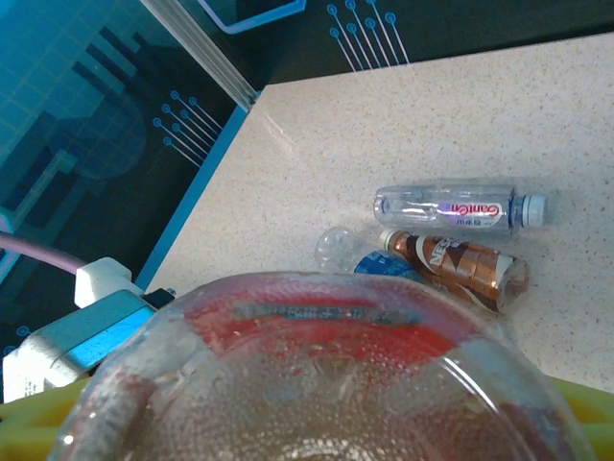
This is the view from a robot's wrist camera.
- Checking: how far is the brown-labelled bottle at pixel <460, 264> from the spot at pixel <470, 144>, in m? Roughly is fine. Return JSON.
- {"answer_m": 0.21}
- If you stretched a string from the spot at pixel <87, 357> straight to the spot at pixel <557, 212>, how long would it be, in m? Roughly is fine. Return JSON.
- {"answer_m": 0.43}
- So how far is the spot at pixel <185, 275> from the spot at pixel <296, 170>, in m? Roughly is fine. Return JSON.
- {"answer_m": 0.28}
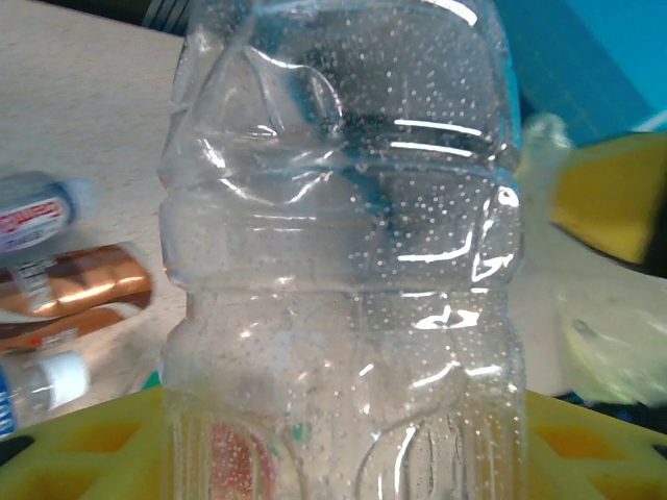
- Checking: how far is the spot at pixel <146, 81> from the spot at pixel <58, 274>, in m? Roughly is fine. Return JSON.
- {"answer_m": 0.34}
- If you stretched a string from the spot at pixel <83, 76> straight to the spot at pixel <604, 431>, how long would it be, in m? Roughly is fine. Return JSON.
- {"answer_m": 0.52}
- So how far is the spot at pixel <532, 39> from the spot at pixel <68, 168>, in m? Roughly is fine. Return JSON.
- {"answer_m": 0.63}
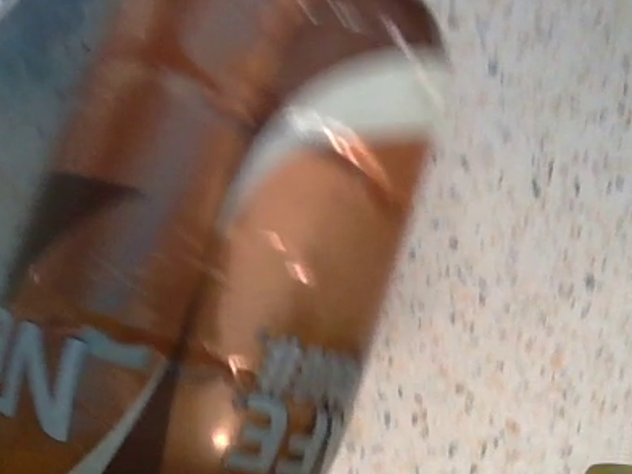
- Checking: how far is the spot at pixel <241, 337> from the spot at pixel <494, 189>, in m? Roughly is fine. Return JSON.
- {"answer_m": 0.12}
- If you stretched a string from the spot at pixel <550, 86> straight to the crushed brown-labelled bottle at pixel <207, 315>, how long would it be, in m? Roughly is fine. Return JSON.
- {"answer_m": 0.16}
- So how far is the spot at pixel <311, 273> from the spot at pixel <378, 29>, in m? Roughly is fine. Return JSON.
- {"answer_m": 0.04}
